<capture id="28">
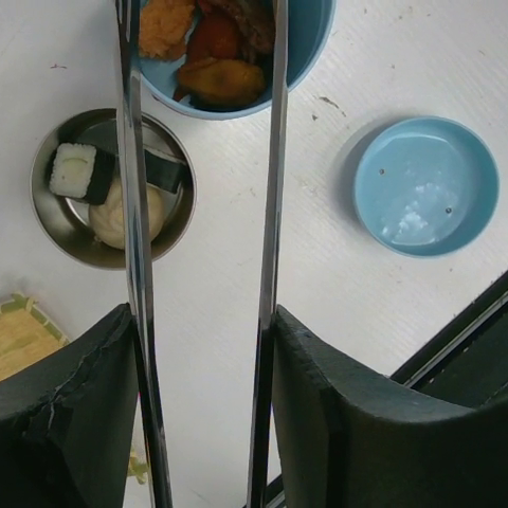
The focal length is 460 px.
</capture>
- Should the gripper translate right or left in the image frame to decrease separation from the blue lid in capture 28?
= right
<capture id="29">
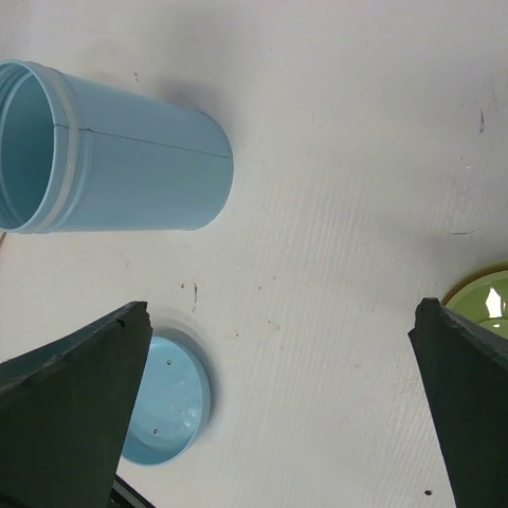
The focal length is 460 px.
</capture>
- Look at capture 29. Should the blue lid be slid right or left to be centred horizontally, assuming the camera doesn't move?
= right
